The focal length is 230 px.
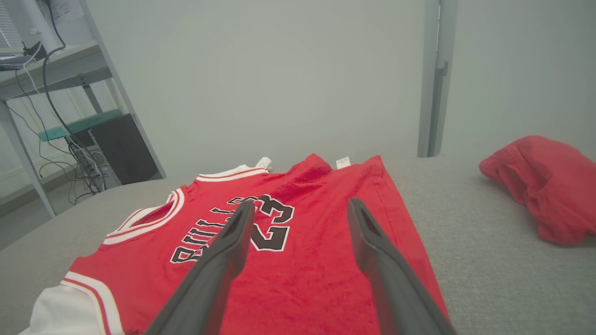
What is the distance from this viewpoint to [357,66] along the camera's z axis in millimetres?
610

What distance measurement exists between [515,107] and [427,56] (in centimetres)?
27.3

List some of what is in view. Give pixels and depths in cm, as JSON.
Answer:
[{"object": "metal rack", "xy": [56, 69], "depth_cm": 81.2}, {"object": "grey padded table", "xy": [489, 278], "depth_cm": 18.9}, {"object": "dark computer case", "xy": [123, 148], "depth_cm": 147.4}]

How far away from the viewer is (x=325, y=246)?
0.814 feet

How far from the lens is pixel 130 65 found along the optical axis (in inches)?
28.57

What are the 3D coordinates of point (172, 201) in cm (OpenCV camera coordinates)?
(-21.3, 2.8, 38.9)

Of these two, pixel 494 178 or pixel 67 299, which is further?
pixel 494 178

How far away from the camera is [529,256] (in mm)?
200

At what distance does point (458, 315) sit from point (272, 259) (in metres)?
0.17

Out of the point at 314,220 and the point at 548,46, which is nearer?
the point at 314,220

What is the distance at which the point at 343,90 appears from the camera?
64.6 cm

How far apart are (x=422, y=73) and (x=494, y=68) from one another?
171mm

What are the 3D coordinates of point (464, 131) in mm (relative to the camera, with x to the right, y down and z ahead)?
(473, -153, 639)

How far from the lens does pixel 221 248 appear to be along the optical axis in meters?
0.08

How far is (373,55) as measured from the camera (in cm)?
59.1

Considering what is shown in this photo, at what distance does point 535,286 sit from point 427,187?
168mm

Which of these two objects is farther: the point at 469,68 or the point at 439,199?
the point at 469,68

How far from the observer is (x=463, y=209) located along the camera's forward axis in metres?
0.27
